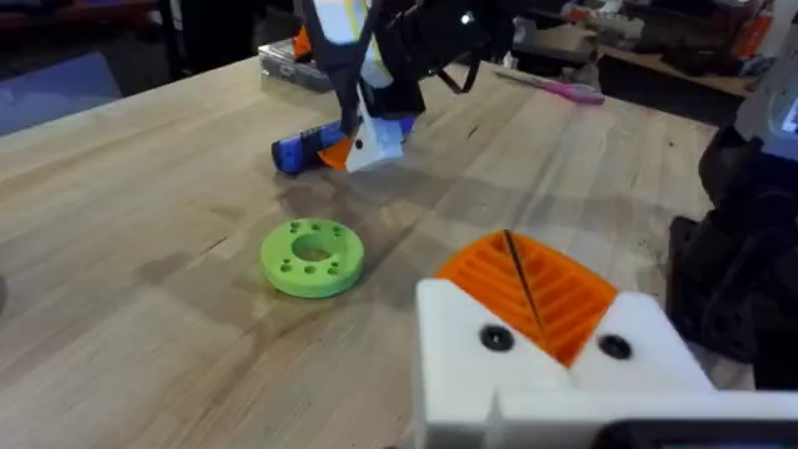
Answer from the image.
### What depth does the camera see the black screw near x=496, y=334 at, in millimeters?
Approximately 115 mm.

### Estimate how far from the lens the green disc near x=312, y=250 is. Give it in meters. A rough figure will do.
Estimated at 0.42 m.

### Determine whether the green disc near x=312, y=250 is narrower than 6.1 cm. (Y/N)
N

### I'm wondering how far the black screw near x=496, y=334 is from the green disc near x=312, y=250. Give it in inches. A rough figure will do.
~13 in

